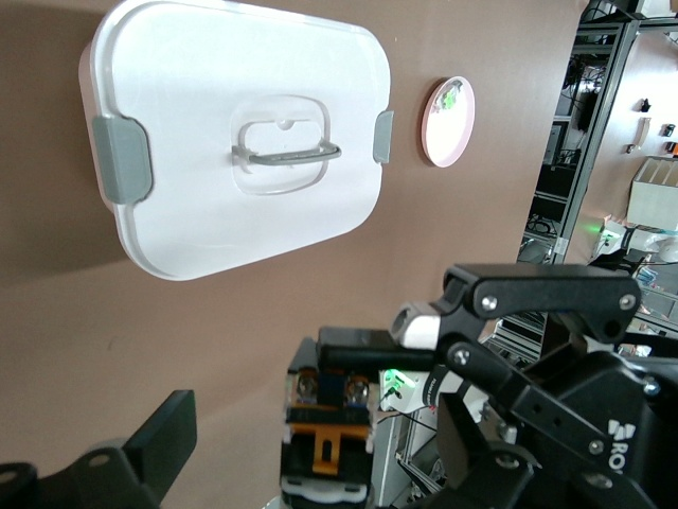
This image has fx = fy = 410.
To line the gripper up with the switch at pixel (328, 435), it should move 0.5 centimetres to the right and 0.5 centimetres down.
